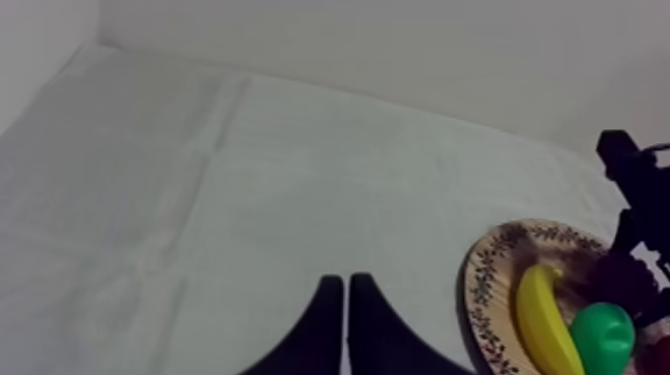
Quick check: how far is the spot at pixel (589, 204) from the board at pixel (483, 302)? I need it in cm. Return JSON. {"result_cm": 34.9}
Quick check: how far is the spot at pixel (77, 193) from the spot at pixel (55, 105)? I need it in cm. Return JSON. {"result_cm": 17.9}
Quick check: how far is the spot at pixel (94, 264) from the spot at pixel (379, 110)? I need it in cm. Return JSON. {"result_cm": 45.4}
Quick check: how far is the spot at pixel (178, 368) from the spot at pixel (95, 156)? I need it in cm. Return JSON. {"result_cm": 25.7}
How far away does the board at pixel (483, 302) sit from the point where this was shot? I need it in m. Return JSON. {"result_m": 0.385}
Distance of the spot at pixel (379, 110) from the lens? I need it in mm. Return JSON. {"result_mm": 650}
